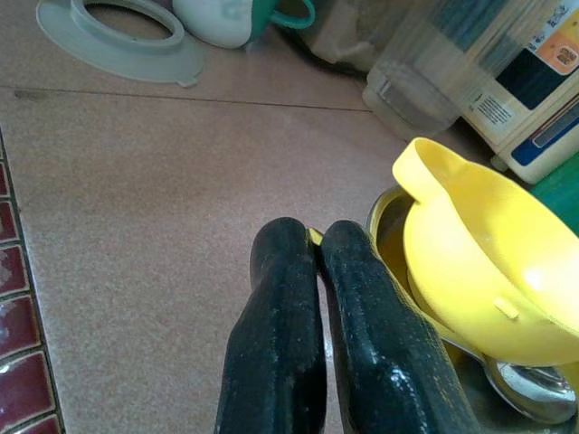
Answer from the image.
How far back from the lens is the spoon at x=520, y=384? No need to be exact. about 18 cm
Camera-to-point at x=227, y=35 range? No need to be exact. about 27 cm
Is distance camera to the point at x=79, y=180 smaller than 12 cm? no
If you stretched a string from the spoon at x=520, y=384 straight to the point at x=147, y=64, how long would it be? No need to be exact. about 28 cm
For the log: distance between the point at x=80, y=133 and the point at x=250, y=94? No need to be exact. about 13 cm
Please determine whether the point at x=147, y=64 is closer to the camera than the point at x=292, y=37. yes
